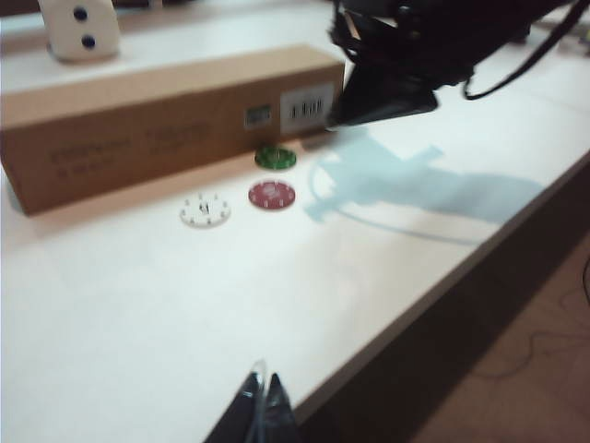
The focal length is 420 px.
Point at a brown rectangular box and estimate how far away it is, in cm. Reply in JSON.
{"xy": [138, 102], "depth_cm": 30.9}
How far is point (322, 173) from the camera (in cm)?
37.0
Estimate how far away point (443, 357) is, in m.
1.070
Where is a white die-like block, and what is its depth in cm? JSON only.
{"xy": [82, 27], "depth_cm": 51.5}
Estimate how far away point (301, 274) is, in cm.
27.4
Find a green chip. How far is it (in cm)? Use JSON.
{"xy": [276, 157], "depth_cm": 38.3}
